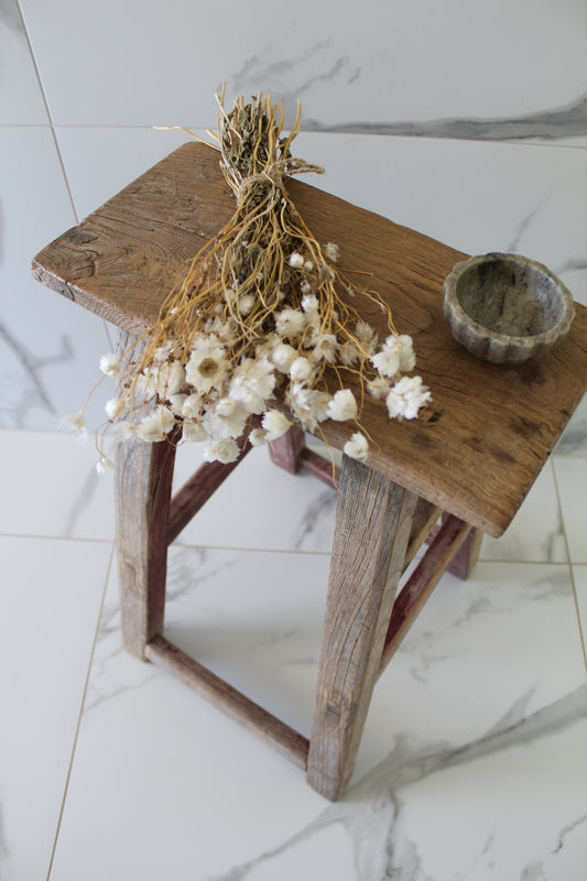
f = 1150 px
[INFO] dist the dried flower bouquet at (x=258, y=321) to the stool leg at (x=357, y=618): 0.29 m
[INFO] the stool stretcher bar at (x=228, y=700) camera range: 1.20 m
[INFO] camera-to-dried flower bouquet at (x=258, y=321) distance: 0.87 m
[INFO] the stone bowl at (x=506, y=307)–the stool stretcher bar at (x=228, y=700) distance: 0.53 m
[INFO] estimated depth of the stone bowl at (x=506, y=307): 0.91 m
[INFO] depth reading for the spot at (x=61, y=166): 1.21 m
